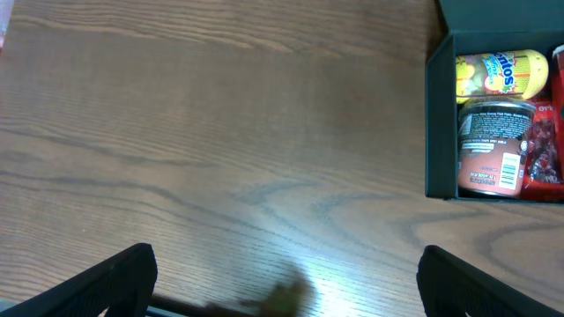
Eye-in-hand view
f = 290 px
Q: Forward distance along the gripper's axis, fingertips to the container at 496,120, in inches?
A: 8.6
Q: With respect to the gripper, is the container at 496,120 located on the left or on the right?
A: right
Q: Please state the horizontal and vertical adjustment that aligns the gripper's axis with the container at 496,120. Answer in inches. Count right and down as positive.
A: (8.9, 0.9)
